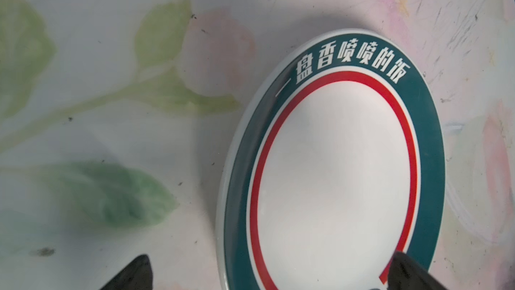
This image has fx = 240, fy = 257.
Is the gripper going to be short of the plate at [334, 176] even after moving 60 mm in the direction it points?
yes
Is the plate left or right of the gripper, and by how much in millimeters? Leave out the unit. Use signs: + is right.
+47
